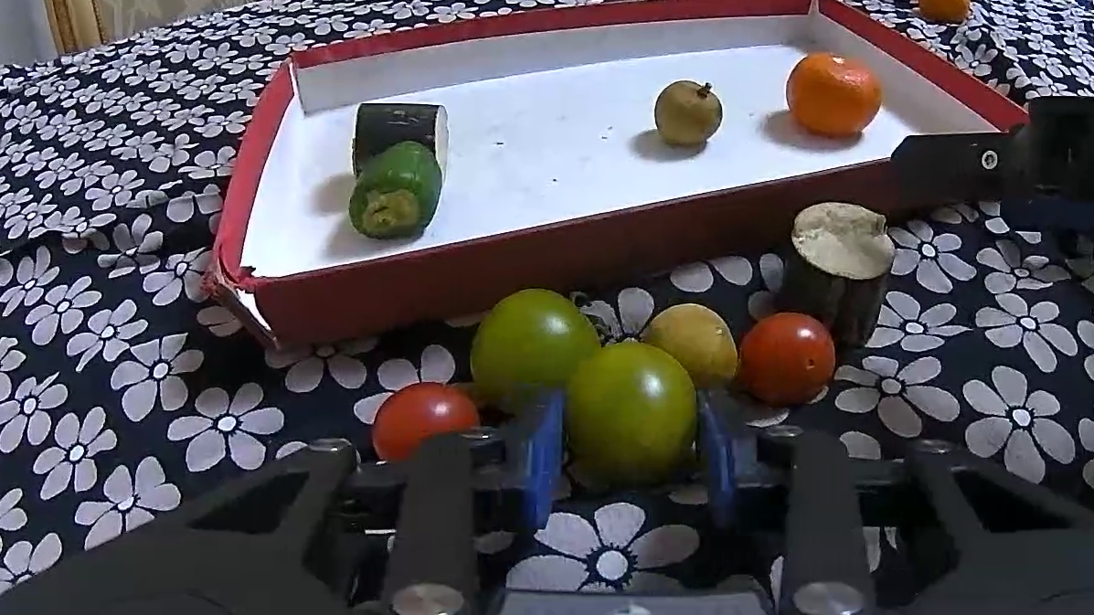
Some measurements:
Sweeping across the picture rightward, which of the small brown fruit located at column 689, row 115 or the small orange located at column 943, row 1 gets touched first?
Options: the small orange | the small brown fruit
the small brown fruit
Which half of the photo, left or right, would you crop off to get rid of the small orange located at column 943, row 1?
Options: left | right
right
Compared with panning left, does panning the camera right carry less or more chance of the red tray located at column 381, row 291 blocking the middle of the view?
Options: more | less
less
Reading the image from its top edge downward, does the small orange located at column 943, row 1 come after the small brown fruit located at column 689, row 115?
Options: no | yes
no
If the gripper ignored the item closer to the image's bottom edge, which of the small brown fruit located at column 689, row 115 or the yellowish fruit located at column 694, row 342 would it pick?
Options: the yellowish fruit | the small brown fruit
the small brown fruit
